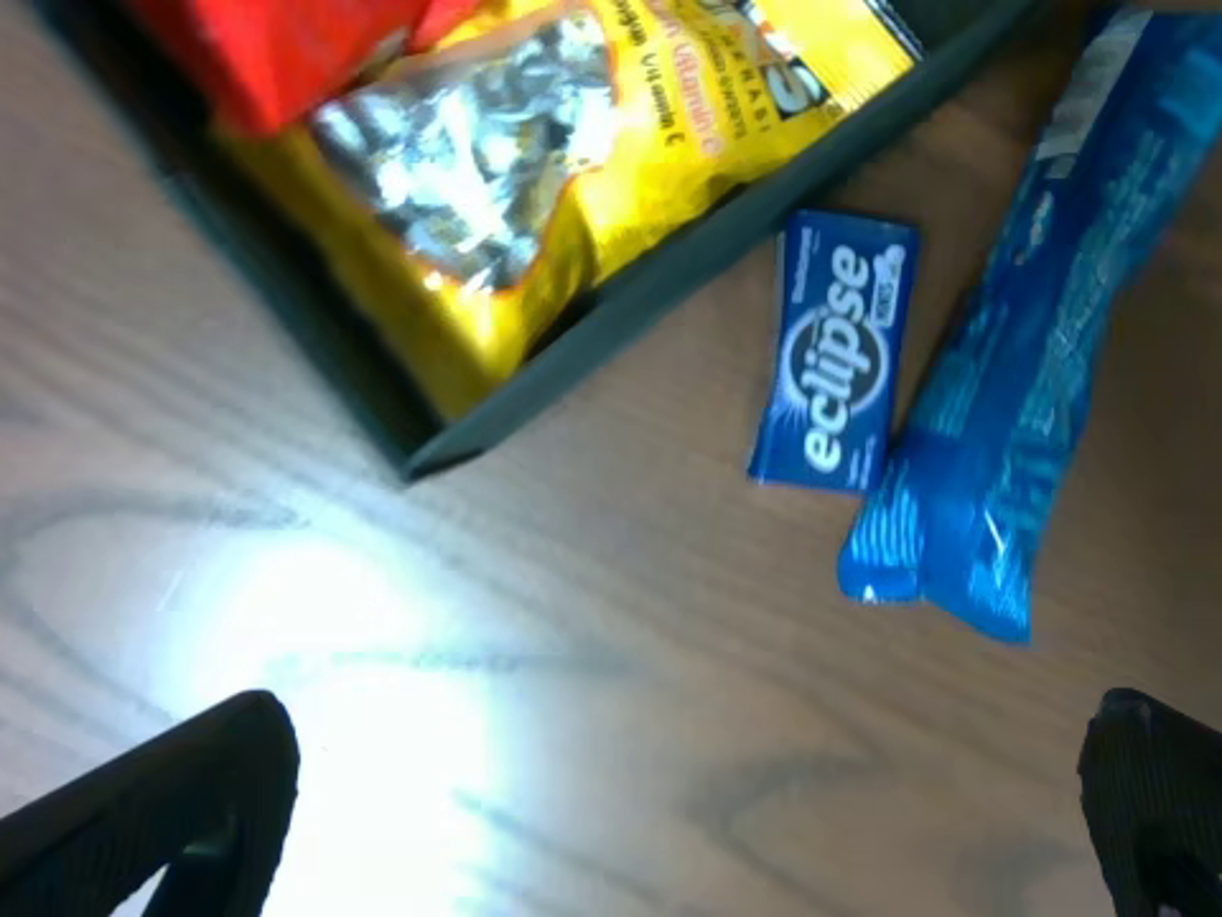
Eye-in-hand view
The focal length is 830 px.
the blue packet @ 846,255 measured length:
0.076 meters
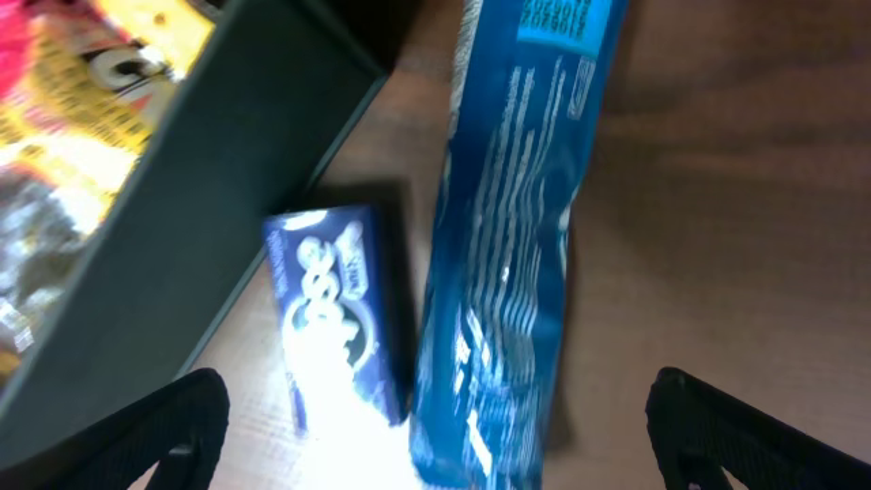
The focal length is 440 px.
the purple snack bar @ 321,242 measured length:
0.072 meters
